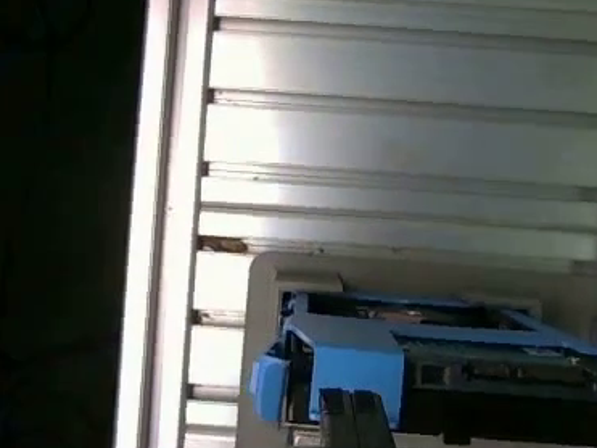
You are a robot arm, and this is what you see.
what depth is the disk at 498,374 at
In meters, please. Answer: about 0.189 meters
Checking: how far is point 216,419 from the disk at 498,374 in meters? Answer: about 0.195 meters
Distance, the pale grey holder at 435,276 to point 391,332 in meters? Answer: about 0.126 meters
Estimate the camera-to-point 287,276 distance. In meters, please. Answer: about 0.330 meters
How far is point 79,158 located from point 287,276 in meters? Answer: about 0.933 meters
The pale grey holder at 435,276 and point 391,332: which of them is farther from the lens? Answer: the pale grey holder at 435,276
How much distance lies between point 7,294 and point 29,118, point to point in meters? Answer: about 0.324 meters
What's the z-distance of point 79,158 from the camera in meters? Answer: about 1.162 meters
